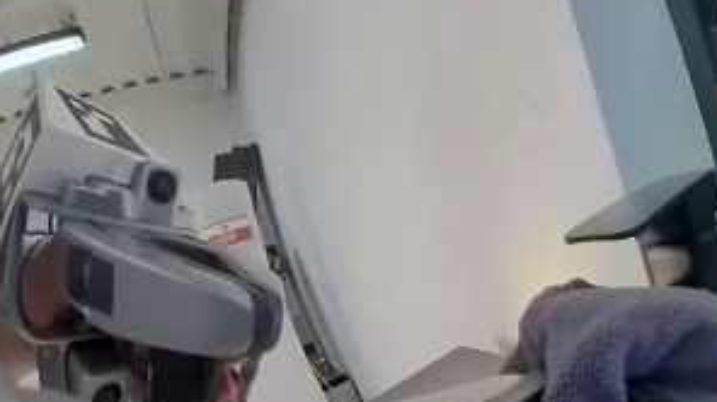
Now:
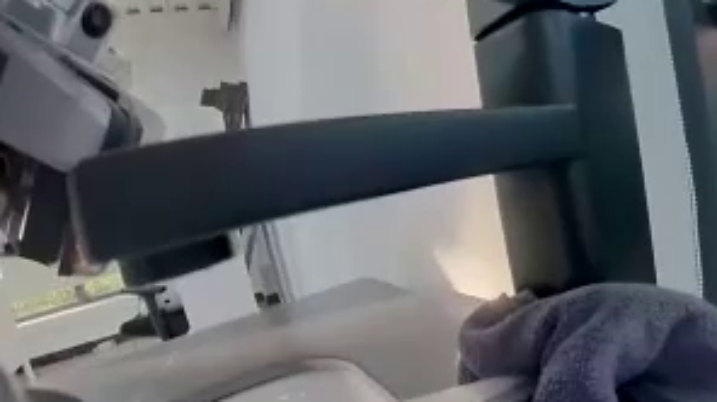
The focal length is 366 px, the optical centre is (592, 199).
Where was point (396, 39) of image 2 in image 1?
[466, 137]
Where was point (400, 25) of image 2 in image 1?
[470, 125]
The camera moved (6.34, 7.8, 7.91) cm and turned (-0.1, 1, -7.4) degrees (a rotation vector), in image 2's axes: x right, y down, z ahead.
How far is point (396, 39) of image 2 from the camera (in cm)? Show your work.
Same point in image 1: (466, 137)
Lens distortion: too large to triangulate
Estimated depth ≈ 35.9 cm
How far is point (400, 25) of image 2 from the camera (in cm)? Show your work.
Same point in image 1: (470, 125)
Lens distortion: too large to triangulate
Estimated depth ≈ 34.7 cm
